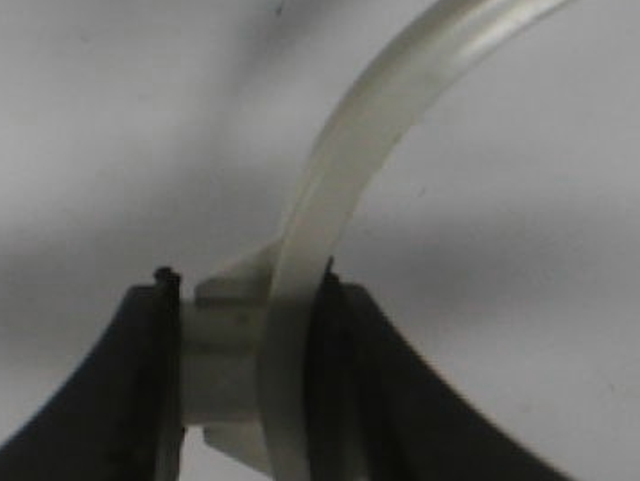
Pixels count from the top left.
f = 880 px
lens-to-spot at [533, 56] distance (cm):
20.2
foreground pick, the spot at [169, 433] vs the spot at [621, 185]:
spot at [169, 433]
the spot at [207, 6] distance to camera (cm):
18.0
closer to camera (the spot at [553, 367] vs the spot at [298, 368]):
spot at [298, 368]
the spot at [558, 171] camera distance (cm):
20.9
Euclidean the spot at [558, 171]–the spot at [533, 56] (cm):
2.7
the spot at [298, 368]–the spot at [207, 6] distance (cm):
8.8
